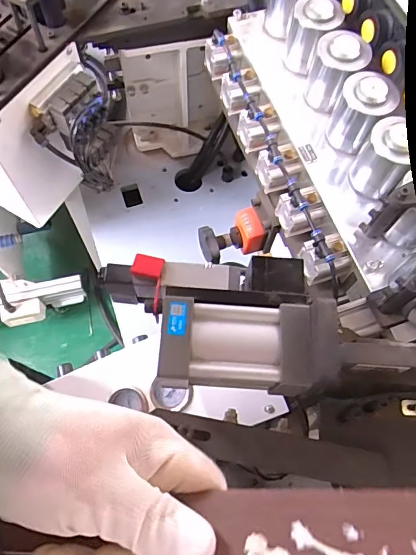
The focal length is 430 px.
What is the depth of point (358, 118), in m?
0.52
